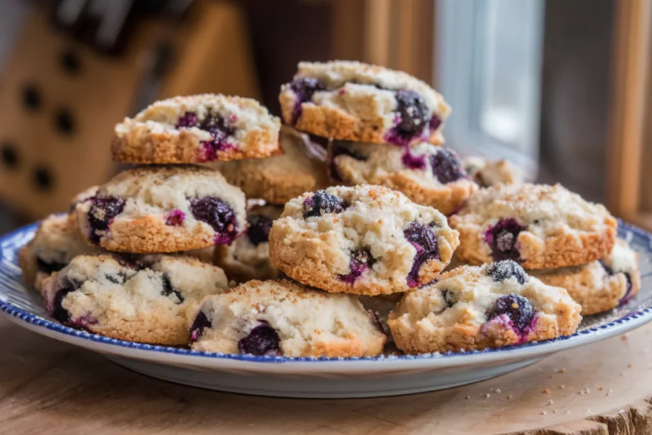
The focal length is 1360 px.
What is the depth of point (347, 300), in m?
0.48
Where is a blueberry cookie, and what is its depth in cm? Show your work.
Position in the image: (482, 311)
Edges: (389, 319), (578, 304)
Apparent span = √((578 − 389)² + (319 − 304)²) = 190 px
Physical span ≈ 6.5 cm
Depth = focal length × physical span ÷ apparent span = 1360 × 6.5 ÷ 190 = 46.5 cm
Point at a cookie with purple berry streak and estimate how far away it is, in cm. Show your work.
Position in the image: (284, 323)
Edges: (194, 319), (384, 334)
Apparent span = √((384 − 194)² + (334 − 319)²) = 191 px
Physical span ≈ 6.5 cm
Depth = focal length × physical span ÷ apparent span = 1360 × 6.5 ÷ 191 = 46.3 cm
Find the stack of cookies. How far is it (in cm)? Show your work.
Position in the image: (321, 230)
Edges: (48, 221), (631, 253)
Apparent span = √((631 − 48)² + (253 − 221)²) = 584 px
Physical span ≈ 22.1 cm
Depth = focal length × physical span ÷ apparent span = 1360 × 22.1 ÷ 584 = 51.5 cm
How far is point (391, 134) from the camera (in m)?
0.54
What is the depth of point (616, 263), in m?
0.54
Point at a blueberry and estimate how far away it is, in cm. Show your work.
Position in the image: (422, 248)
Edges: (418, 284), (422, 225)
Apparent span = √((422 − 418)² + (284 − 225)²) = 59 px
Physical span ≈ 2.1 cm
Depth = focal length × physical span ÷ apparent span = 1360 × 2.1 ÷ 59 = 48.4 cm
